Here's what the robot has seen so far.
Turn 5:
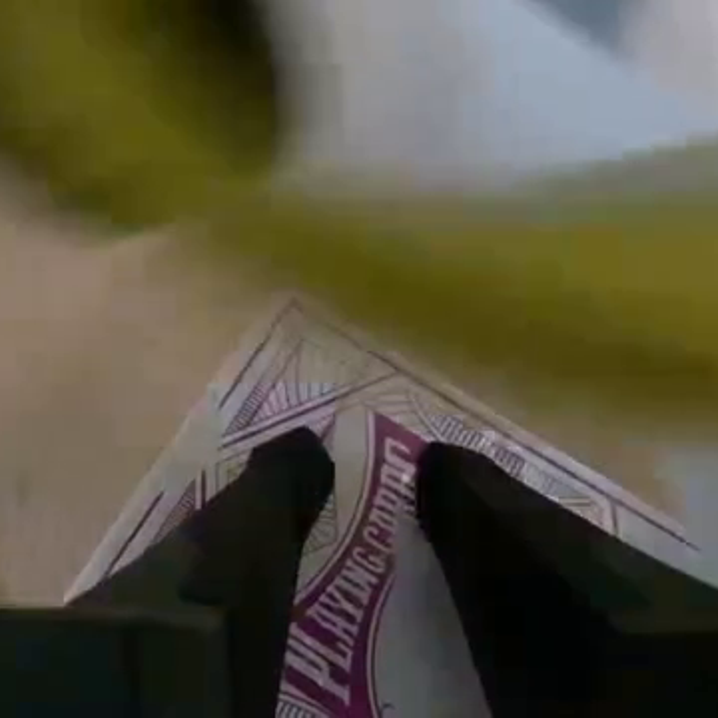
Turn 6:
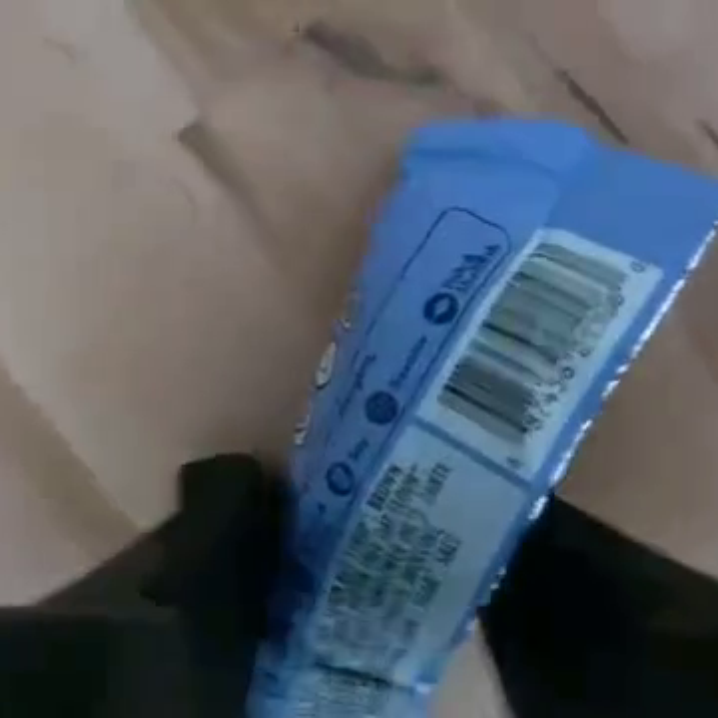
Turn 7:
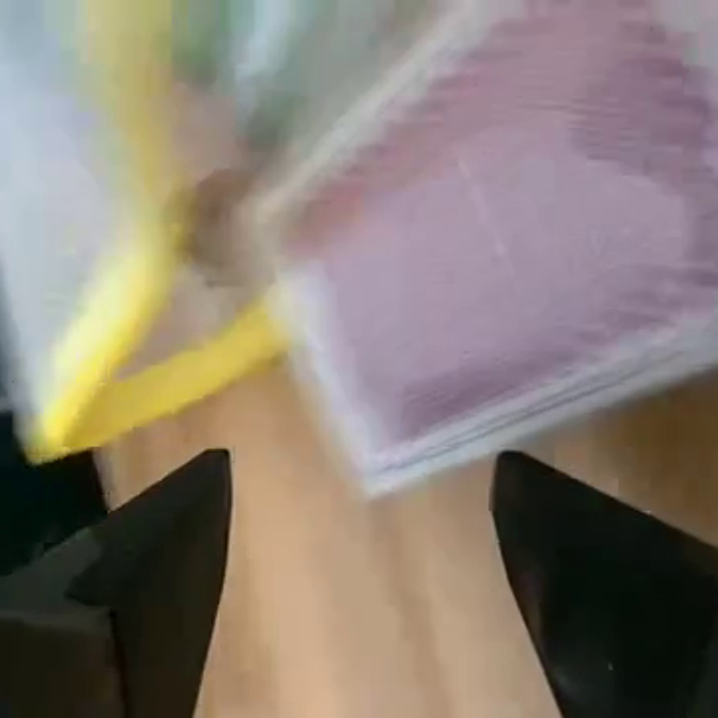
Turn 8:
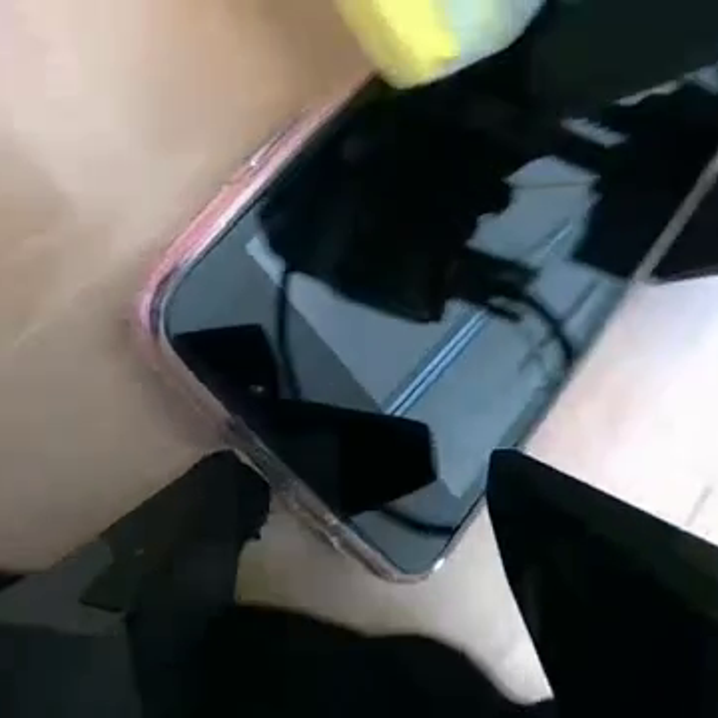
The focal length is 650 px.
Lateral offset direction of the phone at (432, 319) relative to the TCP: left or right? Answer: right
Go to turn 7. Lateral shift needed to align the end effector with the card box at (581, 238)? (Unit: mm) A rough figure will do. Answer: 35 to the right
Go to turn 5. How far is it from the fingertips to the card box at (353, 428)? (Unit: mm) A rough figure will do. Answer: 8
